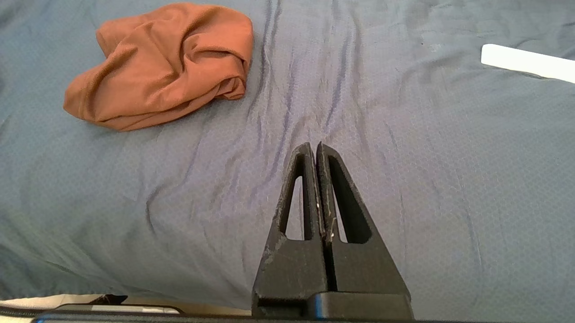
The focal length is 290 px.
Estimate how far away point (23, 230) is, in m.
0.362
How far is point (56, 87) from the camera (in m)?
0.461
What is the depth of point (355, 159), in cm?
36.0
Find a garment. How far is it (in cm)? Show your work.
Pixel: (161, 63)
Endpoints: (65, 91), (253, 40)
Apparent size = √((253 - 65)² + (91 - 40)²) = 195 px
Physical size ≈ 28.1 cm
Depth = focal length × physical size / apparent size = 290 × 28.1 / 195 = 41.8 cm
